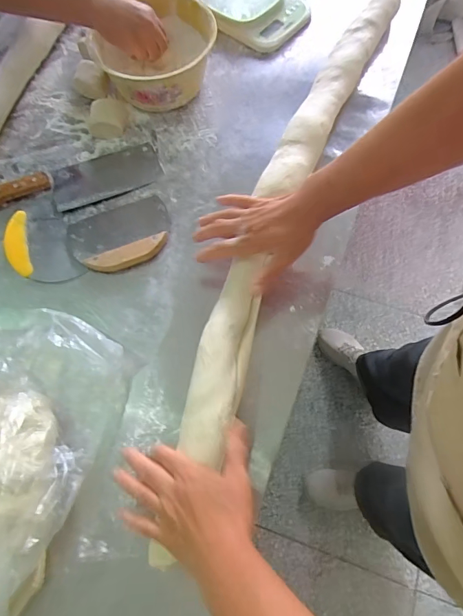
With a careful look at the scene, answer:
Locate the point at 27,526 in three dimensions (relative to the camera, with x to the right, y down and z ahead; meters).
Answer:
(-0.213, 0.229, 0.421)

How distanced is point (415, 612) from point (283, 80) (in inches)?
51.26

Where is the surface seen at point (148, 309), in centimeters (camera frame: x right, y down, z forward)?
(-11.7, 0.3, 57.3)

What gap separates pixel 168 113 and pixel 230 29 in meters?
0.219

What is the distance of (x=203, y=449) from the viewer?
0.449m

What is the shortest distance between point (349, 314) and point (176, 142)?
0.894 meters

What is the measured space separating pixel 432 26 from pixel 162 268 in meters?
1.857

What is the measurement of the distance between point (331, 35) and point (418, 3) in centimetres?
18.9

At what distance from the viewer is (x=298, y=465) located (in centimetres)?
119.2

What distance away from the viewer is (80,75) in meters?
0.700

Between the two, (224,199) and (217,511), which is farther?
(224,199)

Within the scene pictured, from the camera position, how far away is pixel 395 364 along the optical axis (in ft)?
2.919

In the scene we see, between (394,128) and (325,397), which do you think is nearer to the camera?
(394,128)

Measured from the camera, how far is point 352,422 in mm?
1254

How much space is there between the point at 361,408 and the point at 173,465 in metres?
0.959

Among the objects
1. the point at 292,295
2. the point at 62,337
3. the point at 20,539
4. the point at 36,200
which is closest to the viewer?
the point at 20,539

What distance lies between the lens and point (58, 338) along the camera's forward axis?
512 mm

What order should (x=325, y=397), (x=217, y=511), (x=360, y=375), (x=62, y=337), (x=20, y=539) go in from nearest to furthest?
(x=217, y=511) → (x=20, y=539) → (x=62, y=337) → (x=360, y=375) → (x=325, y=397)

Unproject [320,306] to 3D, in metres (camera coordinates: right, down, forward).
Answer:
(0.125, -0.002, 0.578)

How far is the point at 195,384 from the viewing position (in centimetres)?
48.4

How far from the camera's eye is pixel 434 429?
16.53 inches

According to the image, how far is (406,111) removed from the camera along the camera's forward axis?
0.382 metres

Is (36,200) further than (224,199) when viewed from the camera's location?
Yes
